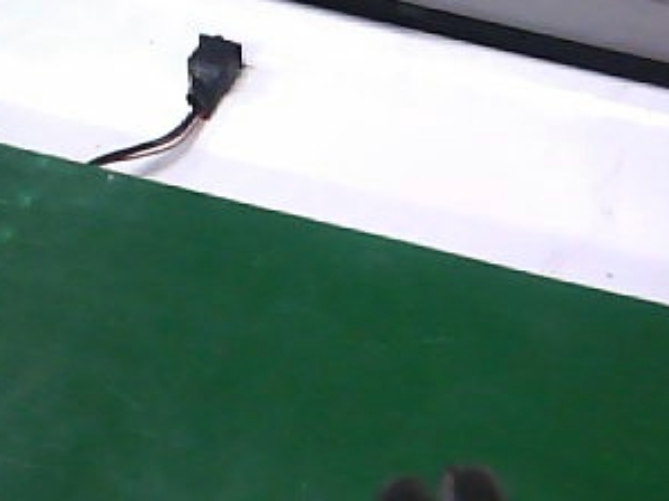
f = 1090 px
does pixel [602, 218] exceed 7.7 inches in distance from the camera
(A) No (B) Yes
(B)
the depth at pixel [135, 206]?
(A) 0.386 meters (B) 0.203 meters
(A)
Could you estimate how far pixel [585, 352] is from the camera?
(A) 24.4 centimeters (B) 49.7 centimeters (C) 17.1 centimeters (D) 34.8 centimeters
(D)
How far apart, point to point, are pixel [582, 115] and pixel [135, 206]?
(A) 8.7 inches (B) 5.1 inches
(A)
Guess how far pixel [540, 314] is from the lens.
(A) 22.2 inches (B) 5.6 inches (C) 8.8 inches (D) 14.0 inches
(D)
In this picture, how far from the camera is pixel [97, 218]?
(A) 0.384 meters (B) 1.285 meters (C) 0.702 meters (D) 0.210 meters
(A)
